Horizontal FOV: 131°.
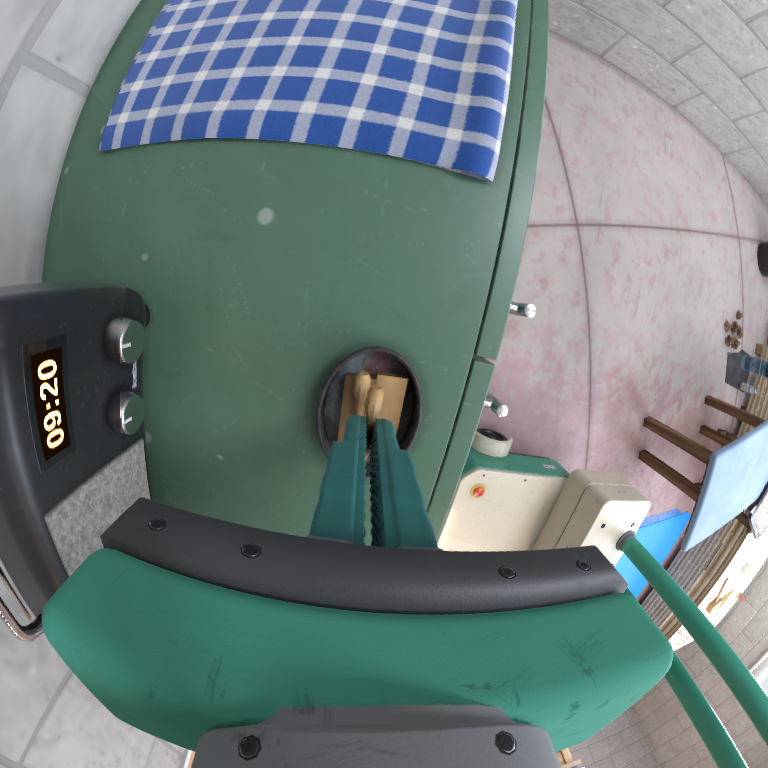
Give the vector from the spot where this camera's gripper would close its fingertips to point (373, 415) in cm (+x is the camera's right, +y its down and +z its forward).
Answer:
(0.4, -1.3, -1.2)

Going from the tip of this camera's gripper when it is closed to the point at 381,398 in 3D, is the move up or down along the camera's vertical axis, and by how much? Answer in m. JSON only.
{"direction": "up", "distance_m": 0.023}

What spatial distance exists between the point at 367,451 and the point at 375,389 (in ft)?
0.14

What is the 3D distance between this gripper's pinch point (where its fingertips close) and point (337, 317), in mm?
79

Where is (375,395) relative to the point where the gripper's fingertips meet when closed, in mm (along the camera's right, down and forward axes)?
(5, -25, -19)

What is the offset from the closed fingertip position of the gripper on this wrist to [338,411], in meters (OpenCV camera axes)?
(-0.022, -0.012, 0.026)

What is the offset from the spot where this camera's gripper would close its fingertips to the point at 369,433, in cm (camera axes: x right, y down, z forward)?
(0.1, -0.2, -0.6)

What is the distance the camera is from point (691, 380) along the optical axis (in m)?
1.12

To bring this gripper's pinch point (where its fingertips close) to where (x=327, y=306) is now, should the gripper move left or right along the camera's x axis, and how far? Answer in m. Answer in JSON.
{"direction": "left", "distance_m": 0.027}

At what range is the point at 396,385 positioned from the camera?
21.9 cm

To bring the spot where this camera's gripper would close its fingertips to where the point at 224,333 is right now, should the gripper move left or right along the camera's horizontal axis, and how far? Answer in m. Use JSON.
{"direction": "left", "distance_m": 0.102}

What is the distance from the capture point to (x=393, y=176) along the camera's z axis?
7.64 inches

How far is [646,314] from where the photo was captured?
1.03 m

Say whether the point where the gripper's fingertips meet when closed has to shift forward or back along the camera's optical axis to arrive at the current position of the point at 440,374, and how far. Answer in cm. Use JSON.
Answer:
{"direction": "forward", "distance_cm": 2.6}

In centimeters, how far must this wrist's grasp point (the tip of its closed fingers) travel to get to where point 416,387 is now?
4.3

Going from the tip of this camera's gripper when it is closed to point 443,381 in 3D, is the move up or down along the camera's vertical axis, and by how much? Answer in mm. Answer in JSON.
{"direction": "up", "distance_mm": 33}

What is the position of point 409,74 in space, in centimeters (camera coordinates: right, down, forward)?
(1.8, -22.1, 16.8)

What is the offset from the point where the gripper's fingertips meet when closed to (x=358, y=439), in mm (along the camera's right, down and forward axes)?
(-3, -4, -42)
